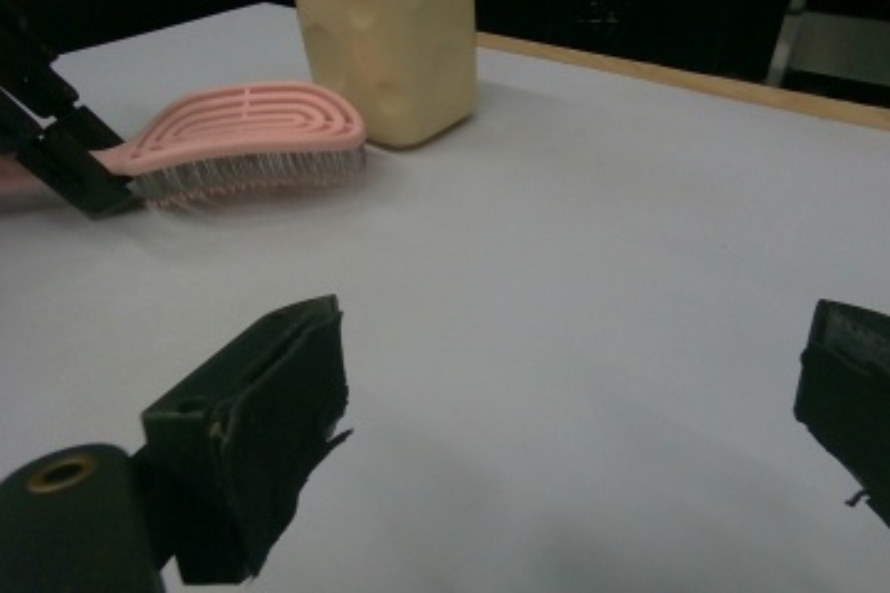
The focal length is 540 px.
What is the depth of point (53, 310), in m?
0.23
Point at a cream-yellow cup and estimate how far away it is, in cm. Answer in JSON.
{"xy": [389, 63], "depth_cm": 28.9}
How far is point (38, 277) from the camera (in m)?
0.24
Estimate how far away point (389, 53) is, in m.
0.29
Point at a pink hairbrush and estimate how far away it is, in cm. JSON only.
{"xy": [245, 132], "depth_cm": 27.2}
